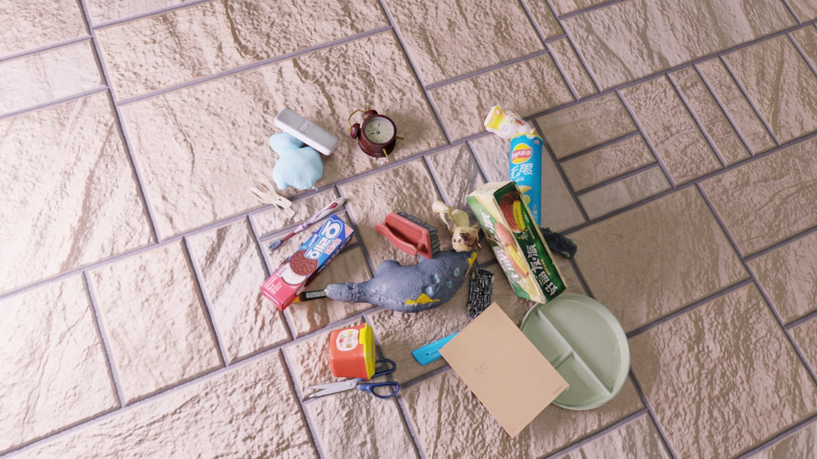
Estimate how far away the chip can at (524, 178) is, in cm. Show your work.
Edges: (537, 134), (535, 221)
True size across the line of sight ≈ 18.5 cm
Apparent size = √((537 - 535)² + (221 - 134)²) = 87 px
Focal length ≈ 590 px
Depth = focal length × true size / apparent size = 590 × 18.5 / 87 = 125.5 cm
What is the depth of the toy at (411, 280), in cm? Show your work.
Edges: (325, 294), (471, 268)
True size across the line of sight ≈ 28.8 cm
Apparent size = √((471 - 325)² + (294 - 268)²) = 148 px
Depth = focal length × true size / apparent size = 590 × 28.8 / 148 = 114.8 cm
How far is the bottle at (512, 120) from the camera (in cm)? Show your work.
Edges: (489, 111), (534, 133)
True size across the line of sight ≈ 11.1 cm
Apparent size = √((534 - 489)² + (133 - 111)²) = 50 px
Depth = focal length × true size / apparent size = 590 × 11.1 / 50 = 131.0 cm
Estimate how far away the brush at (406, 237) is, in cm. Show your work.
Edges: (384, 221), (439, 250)
True size across the line of sight ≈ 12.2 cm
Apparent size = √((439 - 384)² + (250 - 221)²) = 62 px
Depth = focal length × true size / apparent size = 590 × 12.2 / 62 = 116.1 cm
